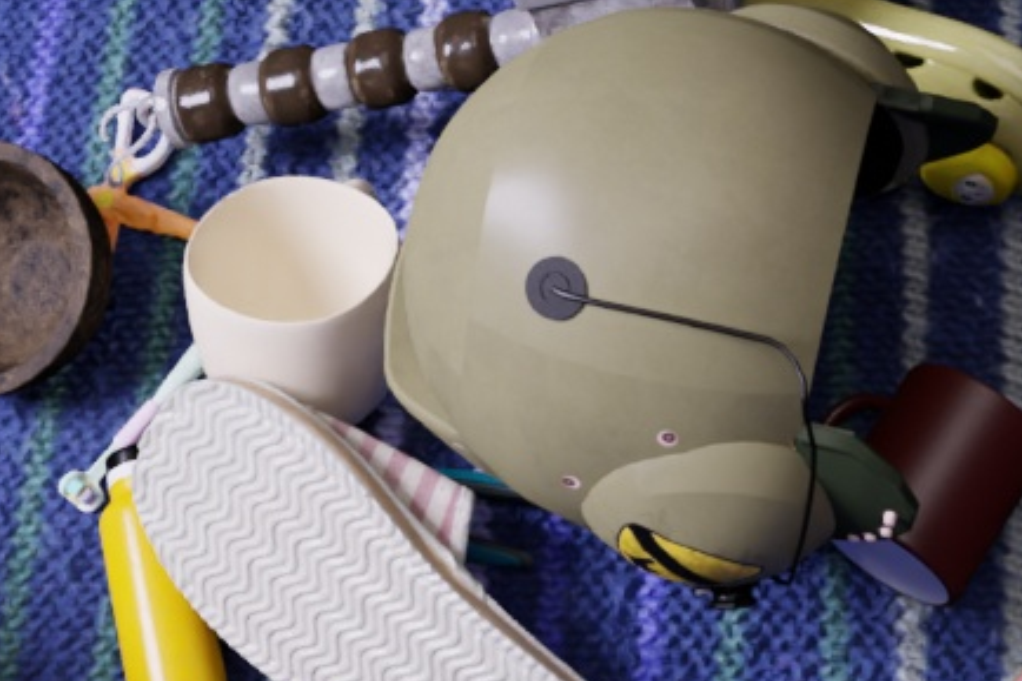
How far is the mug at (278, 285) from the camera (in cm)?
100.6
